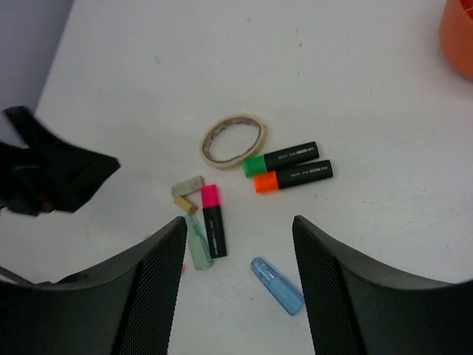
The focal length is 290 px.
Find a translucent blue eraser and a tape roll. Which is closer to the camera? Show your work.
Translucent blue eraser: at (288, 296), depth ≈ 35.7 cm
Tape roll: at (244, 118), depth ≈ 43.6 cm
Comparison: 35.7 < 43.6
Answer: translucent blue eraser
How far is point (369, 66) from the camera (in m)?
0.392
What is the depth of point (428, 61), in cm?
36.6
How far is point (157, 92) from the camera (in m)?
0.522
